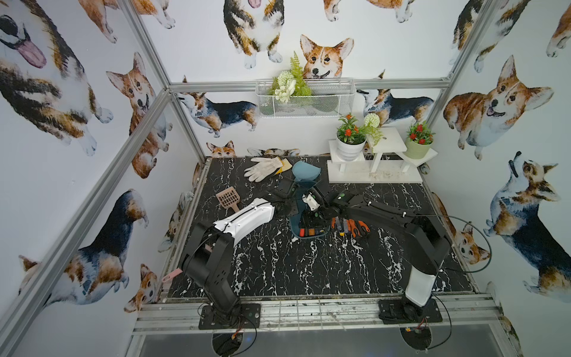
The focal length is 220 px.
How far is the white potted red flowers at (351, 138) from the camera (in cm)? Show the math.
Opposite edges: (351, 114), (351, 161)
Physical size ≈ 20.3 cm
Size in pixels = 161 - 114 = 47 px
Distance from the camera = focal length * physical size / size in pixels = 220 * 20.3 / 47 = 95.0 cm
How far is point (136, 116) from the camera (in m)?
0.76
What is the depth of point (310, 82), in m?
0.94
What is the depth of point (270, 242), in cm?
92.5
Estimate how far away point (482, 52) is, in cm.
80.9
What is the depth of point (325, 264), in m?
0.87
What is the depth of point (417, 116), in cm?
110.4
